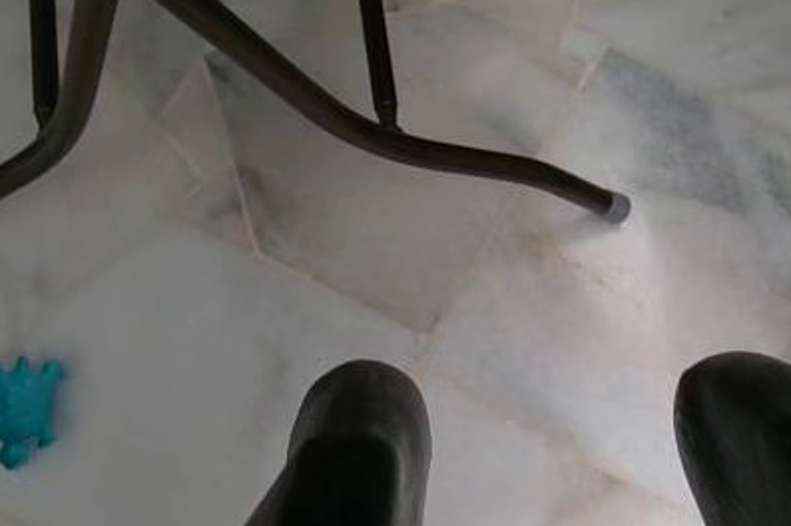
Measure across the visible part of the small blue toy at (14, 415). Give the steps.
Real span ≈ 8.9 cm
Edges: (7, 467), (22, 358)
Apparent span = √((22 - 7)² + (467 - 358)²) = 110 px
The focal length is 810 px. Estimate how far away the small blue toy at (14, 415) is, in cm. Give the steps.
Distance = focal length · real span / apparent span = 810 · 8.9 / 110 = 65.5 cm
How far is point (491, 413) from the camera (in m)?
0.684
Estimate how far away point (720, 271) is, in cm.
72.9
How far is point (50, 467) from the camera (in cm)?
65.8
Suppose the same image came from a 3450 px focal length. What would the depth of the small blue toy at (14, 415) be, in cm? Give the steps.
Distance = focal length · real span / apparent span = 3450 · 8.9 / 110 = 279.1 cm
